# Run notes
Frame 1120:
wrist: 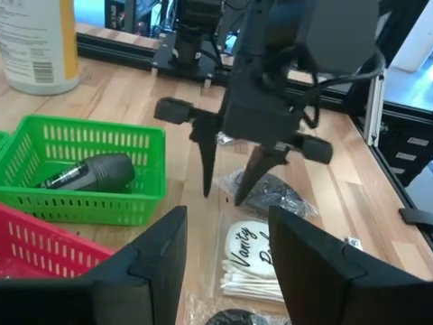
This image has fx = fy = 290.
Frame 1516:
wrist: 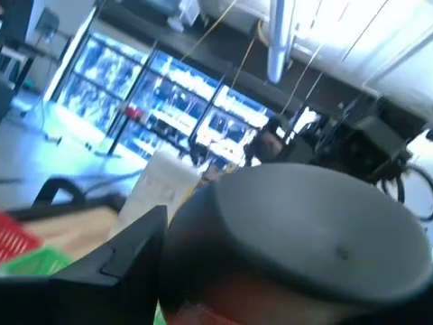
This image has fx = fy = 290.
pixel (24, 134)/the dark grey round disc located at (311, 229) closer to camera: The dark grey round disc located at (311, 229)
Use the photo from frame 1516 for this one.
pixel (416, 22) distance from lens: 112.4 inches
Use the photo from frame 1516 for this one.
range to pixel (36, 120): 158.6 inches
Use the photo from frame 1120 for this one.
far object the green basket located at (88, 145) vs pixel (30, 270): The green basket located at (88, 145)
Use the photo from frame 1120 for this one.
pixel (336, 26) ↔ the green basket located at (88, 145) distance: 10.9 inches
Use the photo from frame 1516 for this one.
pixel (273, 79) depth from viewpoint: 176.3 inches
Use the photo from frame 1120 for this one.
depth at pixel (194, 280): 10.7 inches
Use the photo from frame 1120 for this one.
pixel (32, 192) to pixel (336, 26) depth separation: 1.7 inches
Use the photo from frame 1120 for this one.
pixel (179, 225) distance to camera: 3.4 inches
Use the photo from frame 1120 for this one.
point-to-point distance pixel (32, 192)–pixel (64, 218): 1.9 inches
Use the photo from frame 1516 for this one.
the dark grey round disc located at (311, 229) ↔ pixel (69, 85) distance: 214.4 inches
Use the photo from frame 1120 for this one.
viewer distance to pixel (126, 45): 24.1 inches
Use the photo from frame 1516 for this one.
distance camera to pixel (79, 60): 186.7 inches
